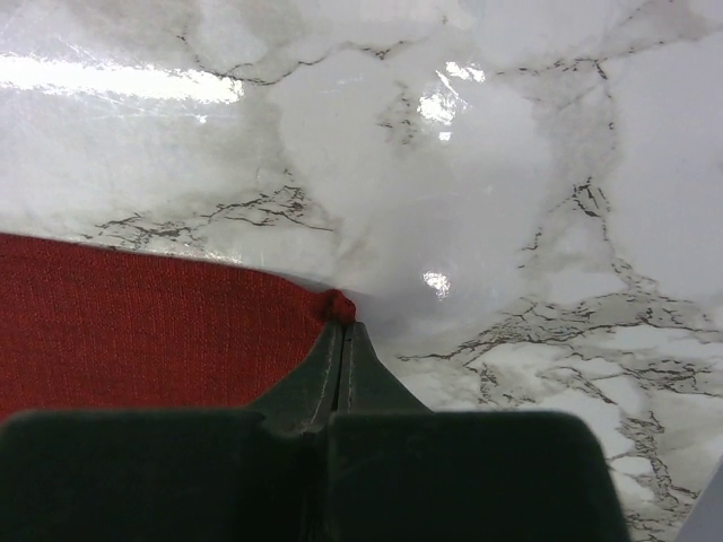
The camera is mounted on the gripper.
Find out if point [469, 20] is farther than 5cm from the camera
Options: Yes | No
Yes
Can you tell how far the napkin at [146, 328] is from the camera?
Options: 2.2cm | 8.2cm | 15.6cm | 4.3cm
15.6cm
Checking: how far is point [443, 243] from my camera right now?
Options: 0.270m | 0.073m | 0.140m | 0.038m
0.140m
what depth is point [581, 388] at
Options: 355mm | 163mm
163mm
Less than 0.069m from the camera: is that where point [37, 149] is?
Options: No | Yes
No
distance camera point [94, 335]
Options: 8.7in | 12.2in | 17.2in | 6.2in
6.2in
